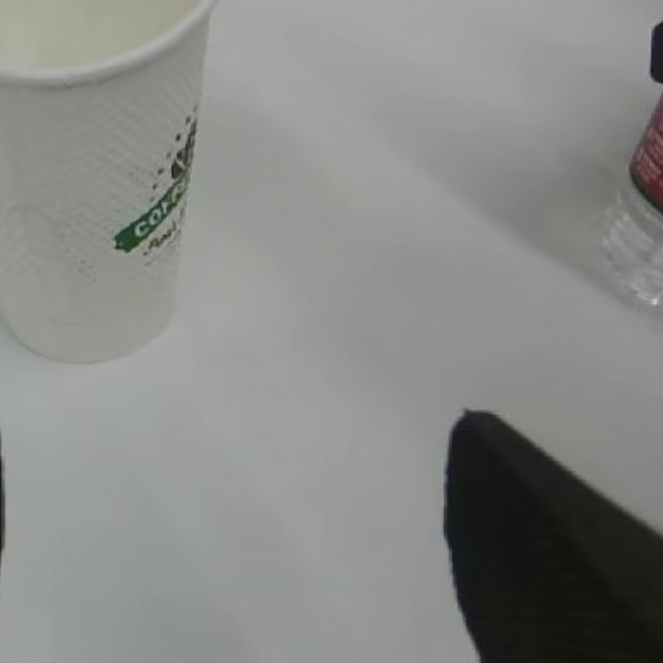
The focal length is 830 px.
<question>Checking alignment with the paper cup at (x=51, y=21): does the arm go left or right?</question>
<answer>left</answer>
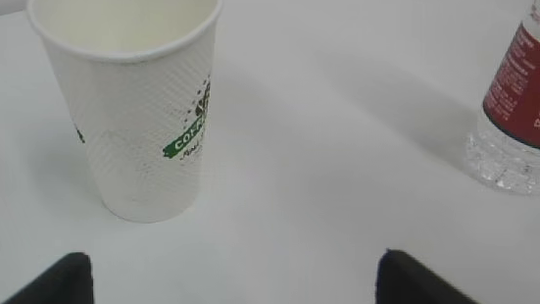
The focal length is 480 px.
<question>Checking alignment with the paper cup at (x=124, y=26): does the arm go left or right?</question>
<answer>left</answer>
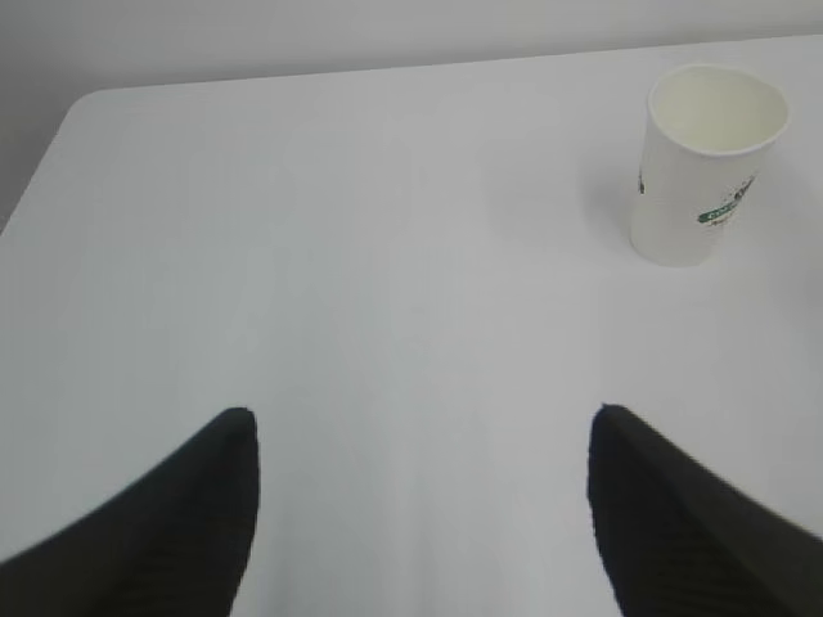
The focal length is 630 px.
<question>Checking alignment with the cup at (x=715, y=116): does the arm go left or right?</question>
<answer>right</answer>
